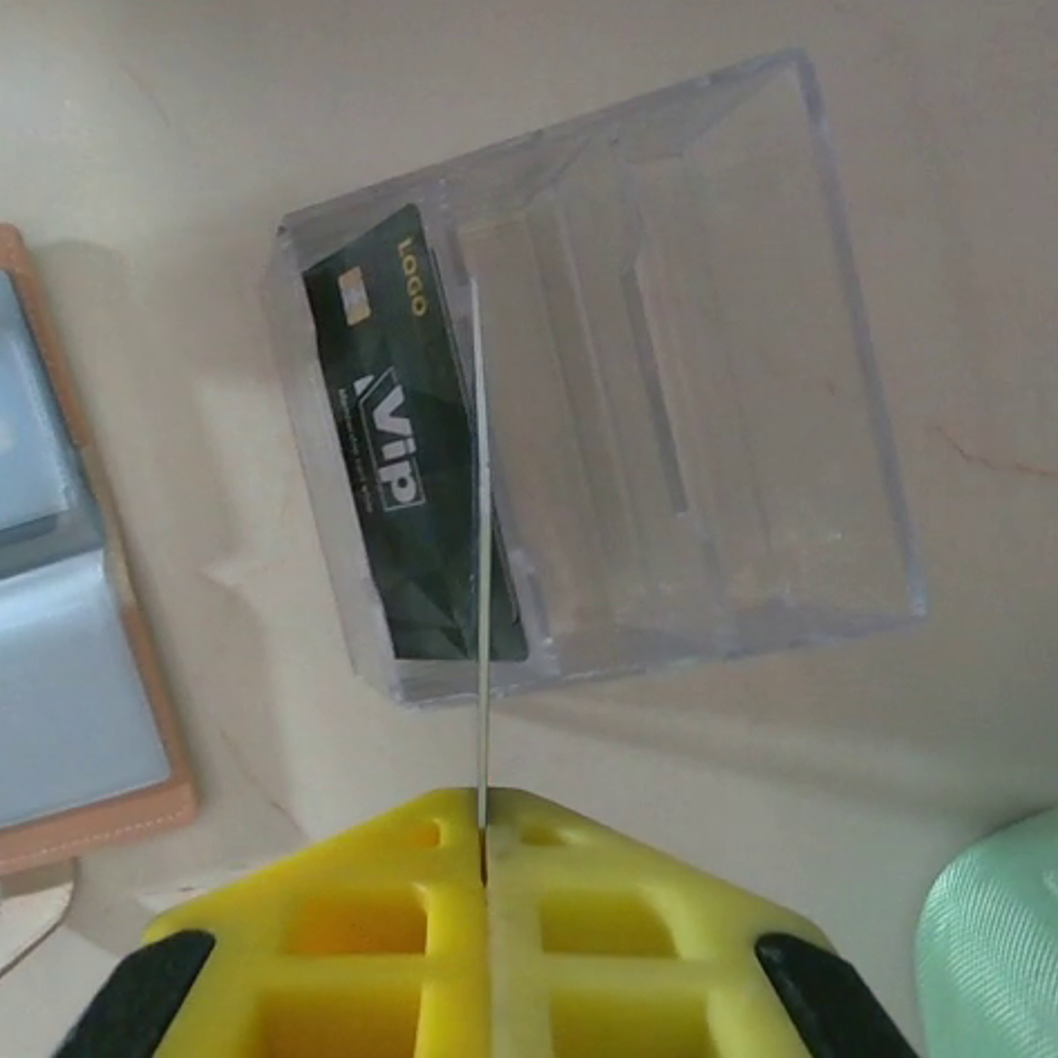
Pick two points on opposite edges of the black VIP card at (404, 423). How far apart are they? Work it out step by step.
Actual size ~ 9.8 cm
Edge pixels: (359, 236), (470, 690)
Size in pixels = sqrt((470 - 359)**2 + (690 - 236)**2) = 467 px
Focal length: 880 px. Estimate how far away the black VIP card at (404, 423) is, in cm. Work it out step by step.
Depth = focal length * actual size / size in pixels = 880 * 9.8 / 467 = 18.5 cm
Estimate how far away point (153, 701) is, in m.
0.221
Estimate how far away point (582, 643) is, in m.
0.213
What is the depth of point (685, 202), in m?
0.208
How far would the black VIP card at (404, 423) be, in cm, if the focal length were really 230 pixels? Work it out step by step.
Depth = focal length * actual size / size in pixels = 230 * 9.8 / 467 = 4.8 cm
